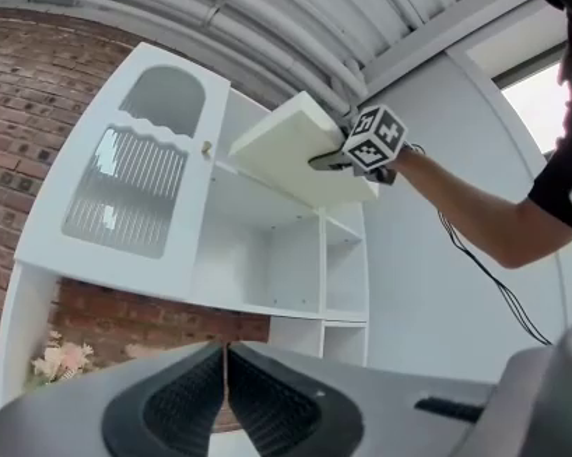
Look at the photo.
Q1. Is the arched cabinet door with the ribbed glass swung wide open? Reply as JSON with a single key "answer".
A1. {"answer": "no"}

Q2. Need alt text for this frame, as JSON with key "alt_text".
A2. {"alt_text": "Wrist-camera view of a white cabinet against a brick wall, with a person's arm holding a gripper device with a marker cube near an upper panel"}

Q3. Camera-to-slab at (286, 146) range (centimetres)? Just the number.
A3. 45.6

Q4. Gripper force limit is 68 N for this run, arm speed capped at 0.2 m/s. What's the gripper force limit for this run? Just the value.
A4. 68 N

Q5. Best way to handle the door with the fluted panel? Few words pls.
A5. Pull gently by the knob, avoid pressing the glass.

